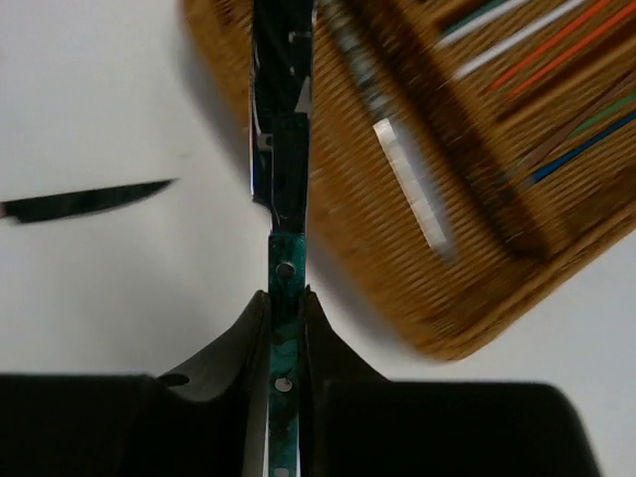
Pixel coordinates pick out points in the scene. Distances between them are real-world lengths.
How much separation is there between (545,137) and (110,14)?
1.108ft

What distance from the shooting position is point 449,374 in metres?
0.336

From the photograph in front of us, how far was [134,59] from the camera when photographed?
30.1cm

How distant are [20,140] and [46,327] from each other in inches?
5.10

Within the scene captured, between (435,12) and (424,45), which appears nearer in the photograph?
(424,45)

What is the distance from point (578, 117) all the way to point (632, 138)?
4.9 centimetres

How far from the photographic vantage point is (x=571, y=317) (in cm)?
35.5

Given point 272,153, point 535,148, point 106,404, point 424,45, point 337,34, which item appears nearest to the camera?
point 106,404

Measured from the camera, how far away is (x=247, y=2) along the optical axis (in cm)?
29.5

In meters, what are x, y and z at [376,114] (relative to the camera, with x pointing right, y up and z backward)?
(0.042, 0.091, -0.318)

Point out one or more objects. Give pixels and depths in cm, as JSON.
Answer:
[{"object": "green-handled knife", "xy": [280, 114], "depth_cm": 11.2}, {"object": "chopsticks", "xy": [554, 41], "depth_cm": 34.2}]

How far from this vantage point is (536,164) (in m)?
0.341

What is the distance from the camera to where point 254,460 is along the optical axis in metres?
0.079

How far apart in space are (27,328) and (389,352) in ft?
0.849

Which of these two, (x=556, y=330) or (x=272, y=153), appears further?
(x=556, y=330)

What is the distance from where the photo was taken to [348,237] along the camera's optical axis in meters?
0.316

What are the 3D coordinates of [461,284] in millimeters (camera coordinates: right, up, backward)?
(109, -36, -328)

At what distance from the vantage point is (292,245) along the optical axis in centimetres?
12.0
